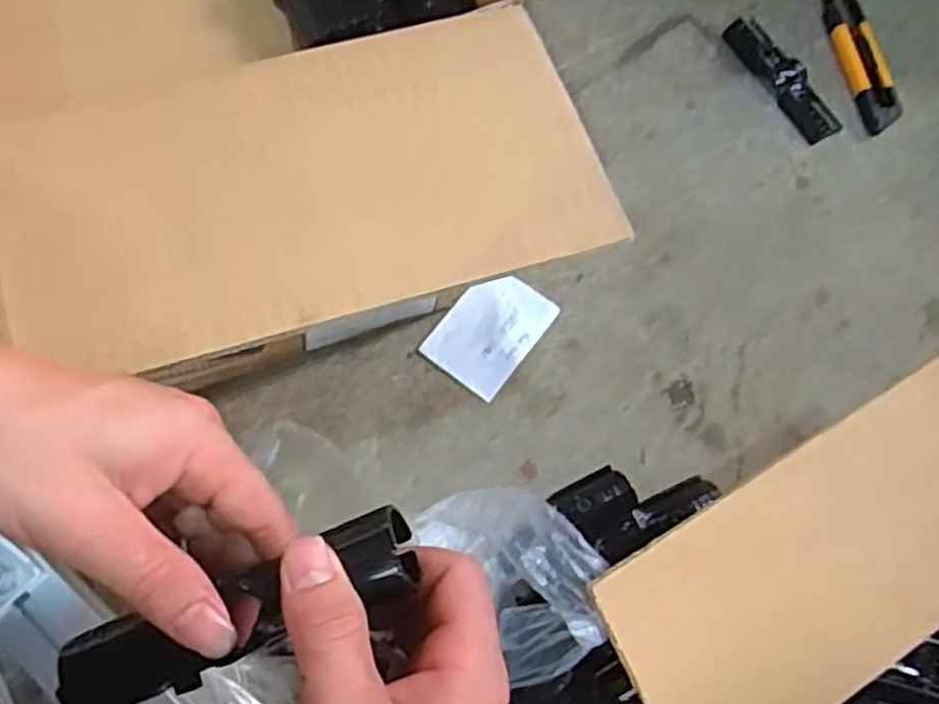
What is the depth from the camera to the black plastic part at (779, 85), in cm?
69.5
